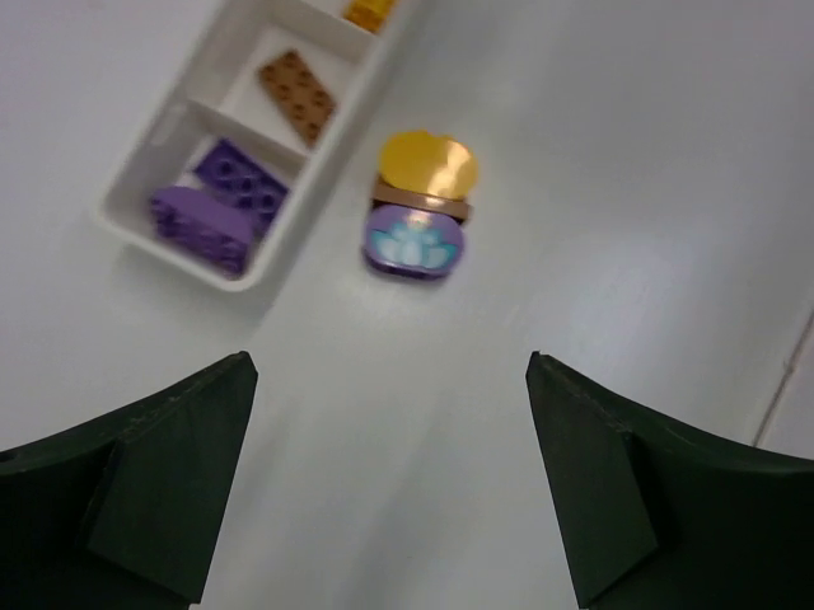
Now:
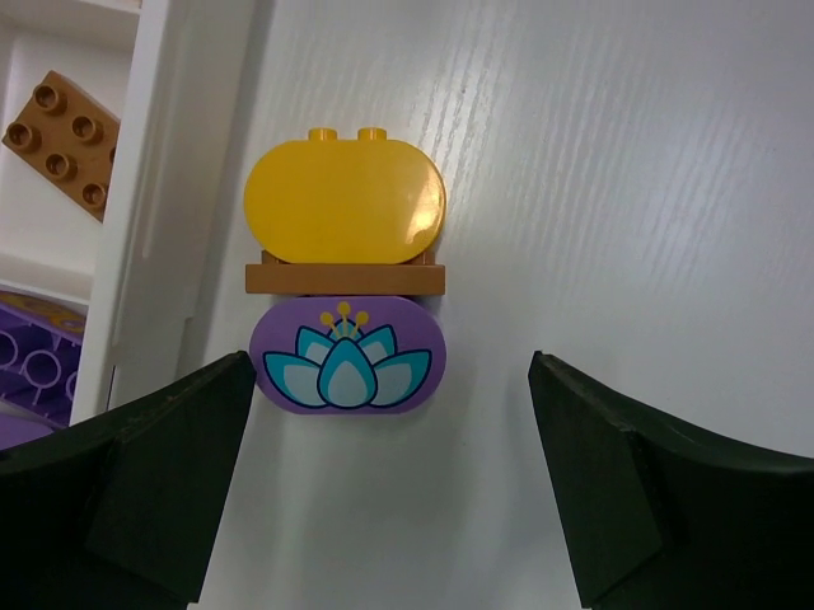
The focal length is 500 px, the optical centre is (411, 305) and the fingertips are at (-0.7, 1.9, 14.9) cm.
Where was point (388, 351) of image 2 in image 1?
[436, 241]
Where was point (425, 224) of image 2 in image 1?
[466, 182]
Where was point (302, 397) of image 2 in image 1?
[387, 255]
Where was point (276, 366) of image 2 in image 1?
[377, 237]
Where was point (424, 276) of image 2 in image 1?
[460, 208]
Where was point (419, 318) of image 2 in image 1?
[454, 229]
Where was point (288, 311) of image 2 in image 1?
[389, 211]
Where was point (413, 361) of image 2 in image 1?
[448, 249]
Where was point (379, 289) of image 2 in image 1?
[437, 209]
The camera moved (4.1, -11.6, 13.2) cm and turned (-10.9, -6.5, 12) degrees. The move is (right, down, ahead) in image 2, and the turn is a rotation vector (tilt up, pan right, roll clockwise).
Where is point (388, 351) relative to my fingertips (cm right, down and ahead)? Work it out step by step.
Same point in image 1: (436, 241)
Lens distortion: small
Corrected for the turn = (436, 241) rotated by (10.9, 6.5, -12) degrees = (471, 130)
Shift in y = 130 - 351 = -221 px
Pixels from centre = 130 - 305 = -175 px
Depth = (focal length · move down - pixels from centre · move ahead) / shift = (500 · (-11.6) - (-175) · 13.2) / (-221) = (-5800 - (-2310)) / (-221) = -3490 / (-221) = 15.8 cm
Right of the camera = (x - centre x) · depth / focal length = (388 - 411) · 15.8 / 500 = -0.7 cm
Down from the camera = (y - centre y) · depth / focal length = (351 - 305) · 15.8 / 500 = 1.5 cm
Offset = (right, down, depth) - fingertips = (-0.7, 1.5, 15.8) - (-0.7, 1.9, 14.9) = (0.0, -0.4, 0.9) cm
Would closing now pinch that exact spot? maybe
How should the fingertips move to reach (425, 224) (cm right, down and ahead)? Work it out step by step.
Same point in image 1: (466, 182)
Lens distortion: small
Corrected for the turn = (466, 182) rotated by (10.9, 6.5, -12) degrees = (490, 56)
Shift in y = 56 - 224 = -168 px
Pixels from centre = 56 - 305 = -249 px
Depth = (focal length · move down - pixels from centre · move ahead) / shift = (500 · (-11.6) - (-249) · 13.2) / (-168) = (-5800 - (-3286.8)) / (-168) = -2513.2 / (-168) = 15.0 cm
Right of the camera = (x - centre x) · depth / focal length = (425 - 411) · 15.0 / 500 = 0.4 cm
Down from the camera = (y - centre y) · depth / focal length = (224 - 305) · 15.0 / 500 = -2.4 cm
Offset = (right, down, depth) - fingertips = (0.4, -2.4, 15.0) - (-0.7, 1.9, 14.9) = (1.1, -4.3, 0.1) cm
Would closing now pinch that exact spot? no
